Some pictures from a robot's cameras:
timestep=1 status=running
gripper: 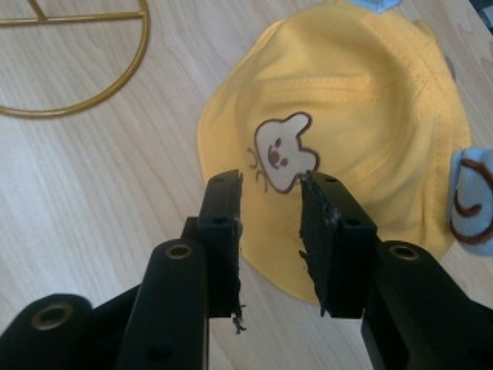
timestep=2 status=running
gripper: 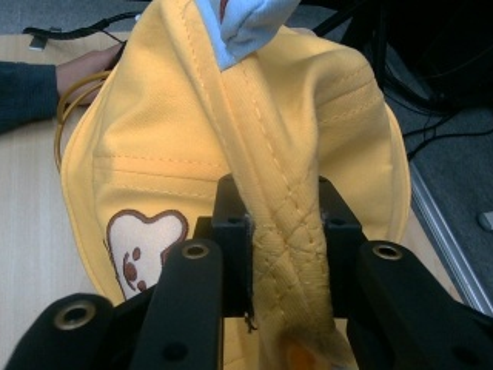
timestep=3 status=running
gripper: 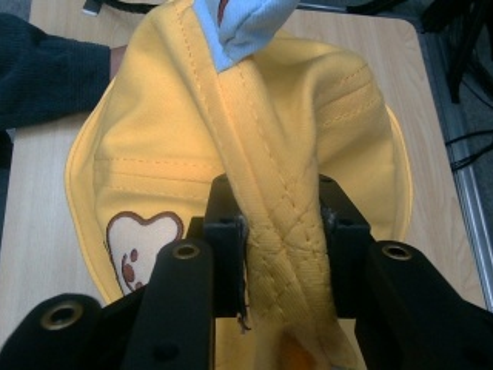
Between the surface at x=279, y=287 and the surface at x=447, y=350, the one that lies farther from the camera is the surface at x=279, y=287.
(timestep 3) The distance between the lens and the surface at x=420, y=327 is 0.05 m.
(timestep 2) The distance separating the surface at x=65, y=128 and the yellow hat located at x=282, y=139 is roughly 0.46 m.
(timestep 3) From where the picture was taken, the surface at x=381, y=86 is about 0.53 m away.
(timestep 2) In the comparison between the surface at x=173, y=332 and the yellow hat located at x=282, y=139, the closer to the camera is the surface at x=173, y=332.
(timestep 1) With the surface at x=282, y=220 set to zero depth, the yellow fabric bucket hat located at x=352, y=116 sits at -0.04 m.
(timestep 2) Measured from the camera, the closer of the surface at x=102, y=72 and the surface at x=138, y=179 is the surface at x=138, y=179.
